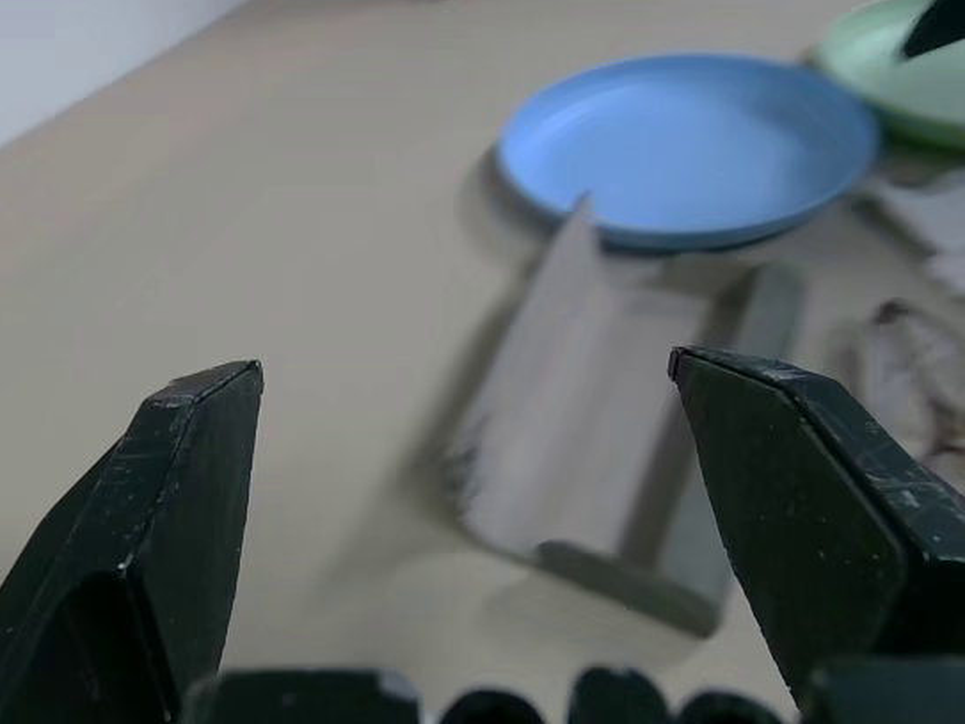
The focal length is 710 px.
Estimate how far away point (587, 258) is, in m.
0.307
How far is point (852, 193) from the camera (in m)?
0.337
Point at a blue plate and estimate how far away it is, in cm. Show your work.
Location: (777, 144)
Edges: (498, 152), (875, 152)
Apparent size = 875 - 498 = 377 px
Real size: about 18.2 cm
Distance from the camera = focal length * real size / apparent size = 710 * 18.2 / 377 = 34.3 cm
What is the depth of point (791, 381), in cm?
7.9
